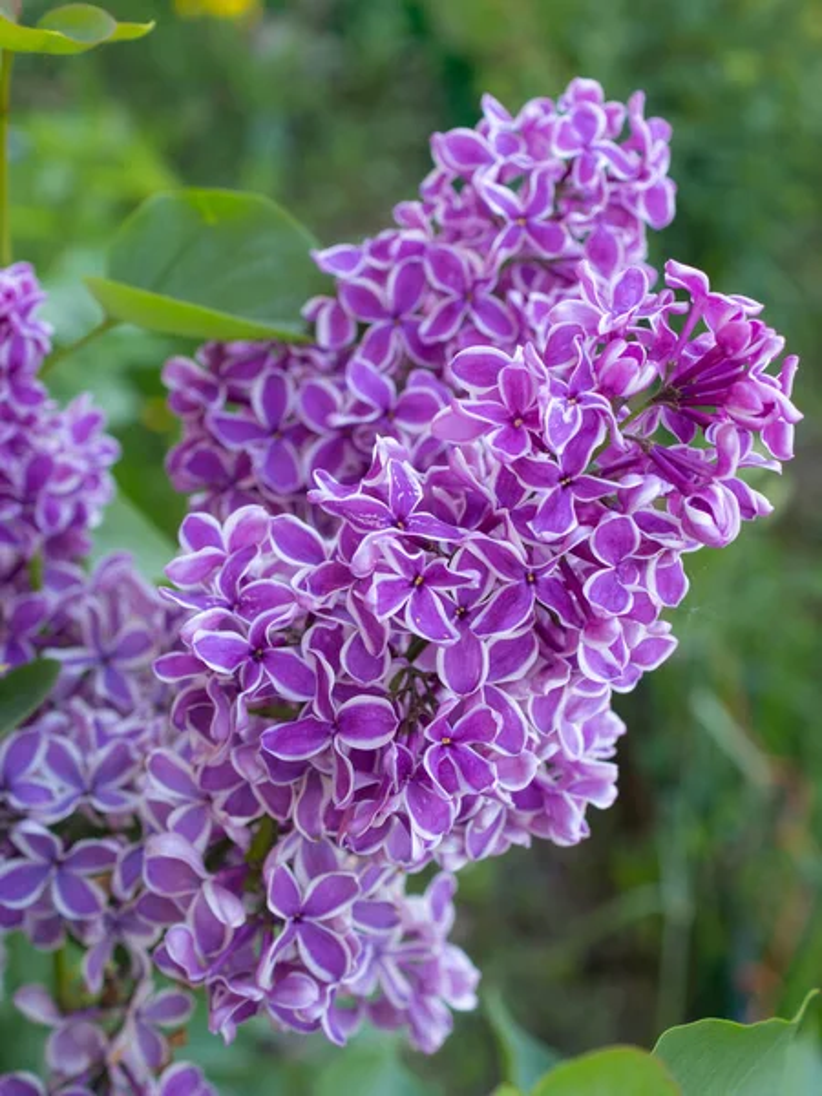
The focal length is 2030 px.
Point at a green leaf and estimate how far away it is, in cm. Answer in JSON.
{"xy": [210, 267], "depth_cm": 39.8}
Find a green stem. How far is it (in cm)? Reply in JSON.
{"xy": [79, 344], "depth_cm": 37.6}
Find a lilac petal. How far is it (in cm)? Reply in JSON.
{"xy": [463, 663], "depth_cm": 29.9}
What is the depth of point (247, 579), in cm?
31.8
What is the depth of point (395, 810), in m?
0.302
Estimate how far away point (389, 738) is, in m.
0.302
